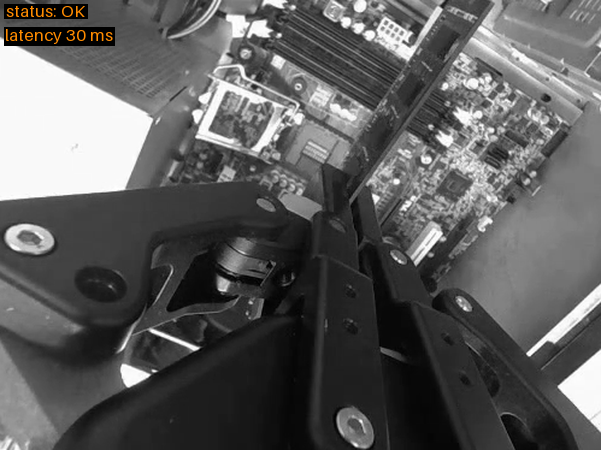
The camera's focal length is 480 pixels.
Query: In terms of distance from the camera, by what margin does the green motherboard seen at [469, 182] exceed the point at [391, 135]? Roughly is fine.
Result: About 24cm.
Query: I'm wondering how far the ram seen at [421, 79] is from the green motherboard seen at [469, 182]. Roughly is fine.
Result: ~26cm
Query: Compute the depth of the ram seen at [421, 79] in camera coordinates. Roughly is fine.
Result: Looks like 14cm.
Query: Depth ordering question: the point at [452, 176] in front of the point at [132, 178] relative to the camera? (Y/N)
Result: N
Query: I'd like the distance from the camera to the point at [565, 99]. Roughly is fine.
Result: Maybe 35cm.
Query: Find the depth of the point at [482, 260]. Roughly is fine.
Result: The depth is 39cm.
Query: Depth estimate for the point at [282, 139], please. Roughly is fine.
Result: 37cm or so.
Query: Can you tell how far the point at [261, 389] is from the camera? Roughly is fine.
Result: It's about 7cm away.
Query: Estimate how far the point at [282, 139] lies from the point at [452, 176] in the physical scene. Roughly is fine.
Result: Close to 14cm.
